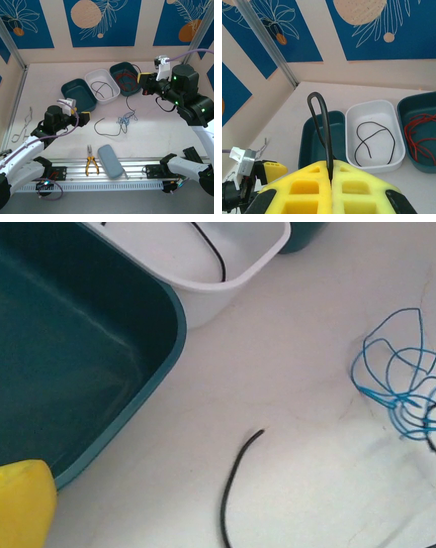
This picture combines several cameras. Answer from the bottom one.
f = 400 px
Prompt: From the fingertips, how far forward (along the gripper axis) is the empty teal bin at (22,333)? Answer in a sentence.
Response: The empty teal bin at (22,333) is 0.162 m ahead.

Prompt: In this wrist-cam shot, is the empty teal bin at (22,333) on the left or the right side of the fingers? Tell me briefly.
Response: Left, judging by the image.

